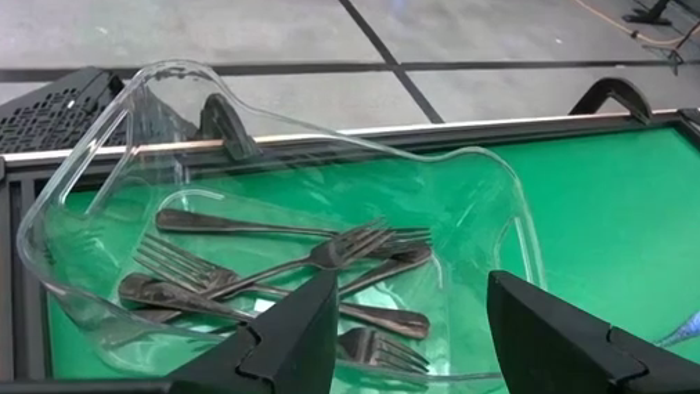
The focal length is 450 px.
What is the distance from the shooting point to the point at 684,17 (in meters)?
4.079

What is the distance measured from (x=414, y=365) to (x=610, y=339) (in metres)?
0.252

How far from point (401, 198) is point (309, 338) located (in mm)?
334

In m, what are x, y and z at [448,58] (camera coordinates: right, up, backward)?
(0.528, 0.734, -2.379)

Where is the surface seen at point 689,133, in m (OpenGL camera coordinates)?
(0.537, 0.101, -0.679)

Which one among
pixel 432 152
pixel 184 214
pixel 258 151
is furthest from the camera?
pixel 432 152

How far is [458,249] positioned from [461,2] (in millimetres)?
2977

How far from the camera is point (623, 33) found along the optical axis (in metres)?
3.428

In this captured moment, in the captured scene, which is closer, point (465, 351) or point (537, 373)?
point (537, 373)

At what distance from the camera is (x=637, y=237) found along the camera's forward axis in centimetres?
47.9

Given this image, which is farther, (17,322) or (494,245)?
(494,245)

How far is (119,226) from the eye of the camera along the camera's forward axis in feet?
1.036

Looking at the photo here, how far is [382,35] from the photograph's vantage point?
235.9 cm

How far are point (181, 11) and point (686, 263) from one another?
2.101 metres

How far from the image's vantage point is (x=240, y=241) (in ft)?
1.122

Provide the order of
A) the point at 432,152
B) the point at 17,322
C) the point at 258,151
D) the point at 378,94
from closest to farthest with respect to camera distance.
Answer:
the point at 17,322, the point at 258,151, the point at 432,152, the point at 378,94

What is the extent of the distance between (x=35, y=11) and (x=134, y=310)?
6.572ft

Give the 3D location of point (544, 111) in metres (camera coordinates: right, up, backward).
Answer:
(1.014, 0.446, -2.294)

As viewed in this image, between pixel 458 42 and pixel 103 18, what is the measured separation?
1.753 metres

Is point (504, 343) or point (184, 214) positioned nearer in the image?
point (504, 343)

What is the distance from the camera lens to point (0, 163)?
307 millimetres

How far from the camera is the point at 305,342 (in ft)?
0.236

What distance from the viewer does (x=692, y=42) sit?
3725 millimetres
